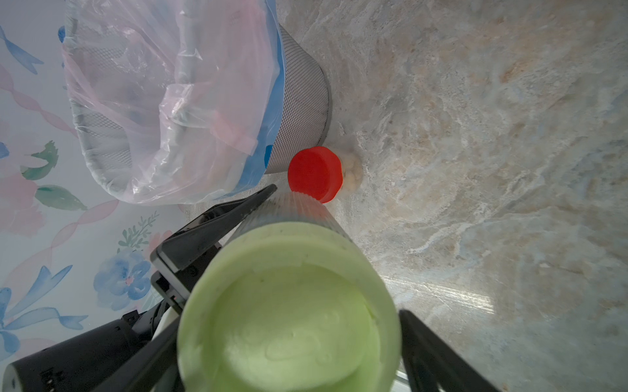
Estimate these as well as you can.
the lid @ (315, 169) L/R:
Right.
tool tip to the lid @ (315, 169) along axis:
200 millimetres.
